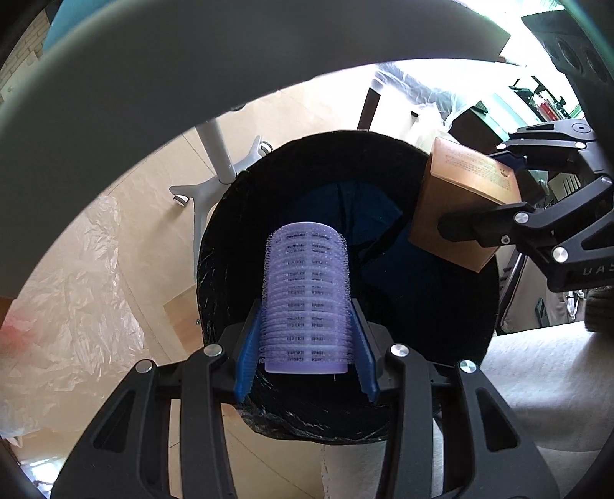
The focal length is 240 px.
- Give me the depth of the purple hair roller near (307, 291). I need it in cm.
- Around 9.6 cm
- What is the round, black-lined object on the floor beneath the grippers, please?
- A bin with a black liner
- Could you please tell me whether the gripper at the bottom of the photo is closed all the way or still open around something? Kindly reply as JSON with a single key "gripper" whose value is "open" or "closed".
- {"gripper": "open"}
- Between the purple hair roller near (307, 291) and point (160, 339), what's the distance, in cm?
- Around 86.9 cm
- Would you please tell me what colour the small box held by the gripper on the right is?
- The small box is brown.
- Determine whether point (290, 230) is positioned farther from the camera than point (239, 133). Write 1 for yes and 0 for no.
- 0
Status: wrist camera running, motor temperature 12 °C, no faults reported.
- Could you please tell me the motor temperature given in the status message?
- 12 °C
- Tell me whether point (299, 319) is closer to the camera than point (160, 339). Write 1 for yes and 0 for no.
- 1
